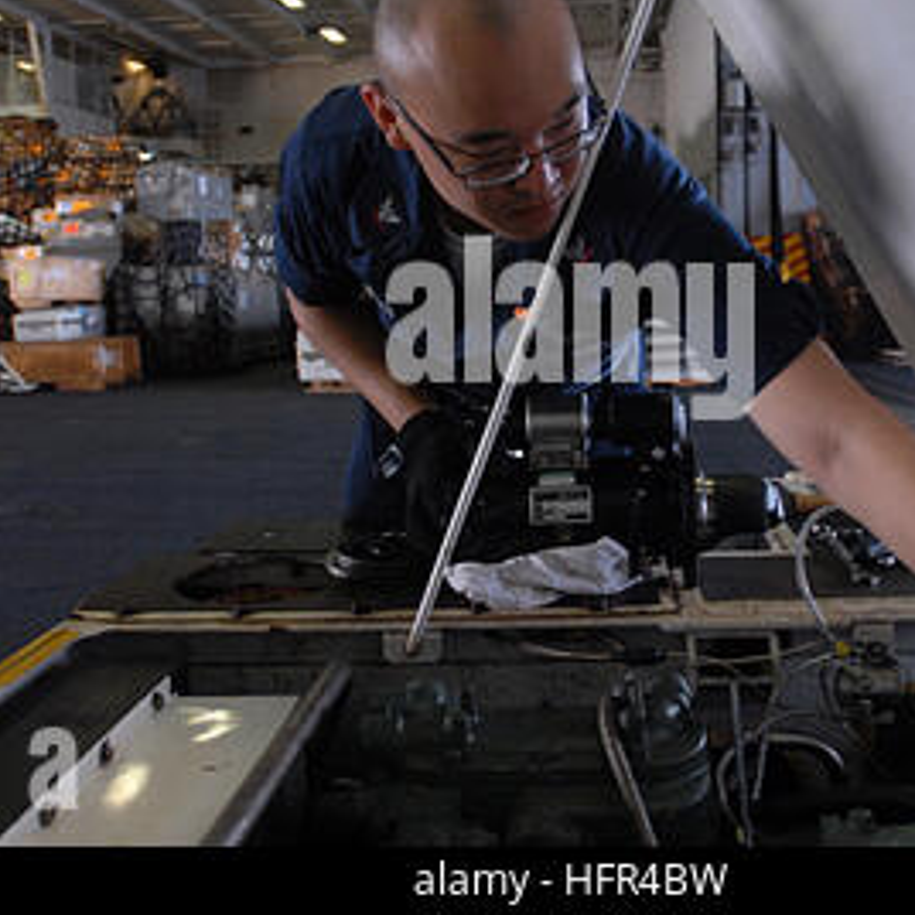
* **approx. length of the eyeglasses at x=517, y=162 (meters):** 0.13
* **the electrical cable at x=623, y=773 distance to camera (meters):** 0.80
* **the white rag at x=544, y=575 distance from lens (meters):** 1.18
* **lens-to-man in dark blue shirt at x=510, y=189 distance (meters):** 0.95
